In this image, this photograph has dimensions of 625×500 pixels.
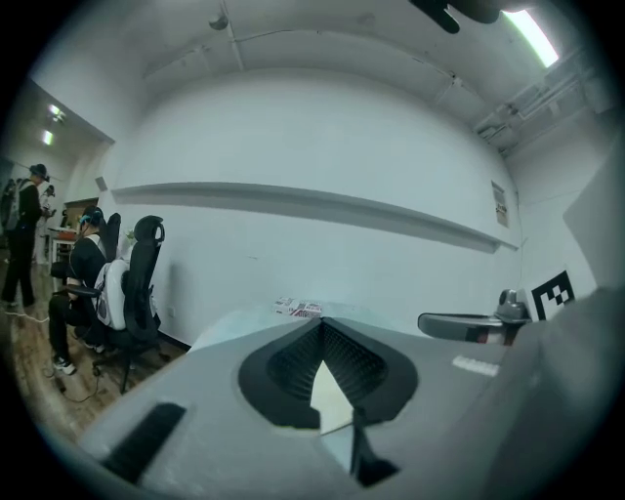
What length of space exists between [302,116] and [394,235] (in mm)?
1193

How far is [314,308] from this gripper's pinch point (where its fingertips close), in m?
0.698

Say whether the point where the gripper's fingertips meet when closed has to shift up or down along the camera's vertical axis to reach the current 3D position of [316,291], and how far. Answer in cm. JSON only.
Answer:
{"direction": "down", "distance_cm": 25.0}

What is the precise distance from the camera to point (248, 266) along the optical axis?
101.1 cm

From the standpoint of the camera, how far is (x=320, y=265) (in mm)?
1032

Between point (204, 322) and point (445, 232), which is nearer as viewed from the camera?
point (204, 322)

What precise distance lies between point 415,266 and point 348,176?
0.879 m

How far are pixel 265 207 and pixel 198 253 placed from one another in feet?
2.151

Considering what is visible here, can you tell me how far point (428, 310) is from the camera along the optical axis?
1050 millimetres

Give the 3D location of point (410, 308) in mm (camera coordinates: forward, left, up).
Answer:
(1044, -791, -489)

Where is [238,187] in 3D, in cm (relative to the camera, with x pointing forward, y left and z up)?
(97.2, 55.9, 45.0)

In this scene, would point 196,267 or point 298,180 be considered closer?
point 298,180

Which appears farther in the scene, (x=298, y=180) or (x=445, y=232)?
(x=445, y=232)

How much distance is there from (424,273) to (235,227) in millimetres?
1555

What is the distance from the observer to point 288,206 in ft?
3.429

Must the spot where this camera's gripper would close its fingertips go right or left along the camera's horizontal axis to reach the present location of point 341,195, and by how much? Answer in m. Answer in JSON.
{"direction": "right", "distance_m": 0.167}

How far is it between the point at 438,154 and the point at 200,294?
2410mm

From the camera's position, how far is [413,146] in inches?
38.14

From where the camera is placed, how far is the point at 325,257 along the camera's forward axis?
1037mm

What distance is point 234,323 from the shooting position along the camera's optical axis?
0.513m

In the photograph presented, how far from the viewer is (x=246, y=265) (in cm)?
101.1

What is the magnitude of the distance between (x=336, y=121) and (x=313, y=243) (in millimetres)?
989

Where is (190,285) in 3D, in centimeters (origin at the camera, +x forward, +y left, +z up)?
(98.4, 101.5, -30.2)

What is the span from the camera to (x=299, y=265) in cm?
102.7

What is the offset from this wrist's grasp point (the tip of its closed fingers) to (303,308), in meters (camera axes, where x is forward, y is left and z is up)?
(0.626, 0.068, -0.256)
